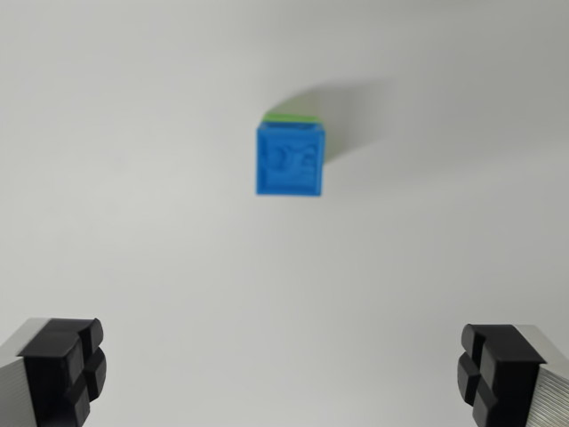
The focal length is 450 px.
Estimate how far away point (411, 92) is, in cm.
43.9
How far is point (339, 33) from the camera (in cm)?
42.4
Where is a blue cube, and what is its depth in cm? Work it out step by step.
Position in the image: (289, 146)
Edge pixels: (257, 157), (322, 159)
Span in pixels = √((322 − 257)² + (159 − 157)²) = 65 px
True span ≈ 5.2 cm
Depth = focal length × true span / span in pixels = 450 × 5.2 / 65 = 36.0 cm
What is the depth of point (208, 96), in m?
0.44
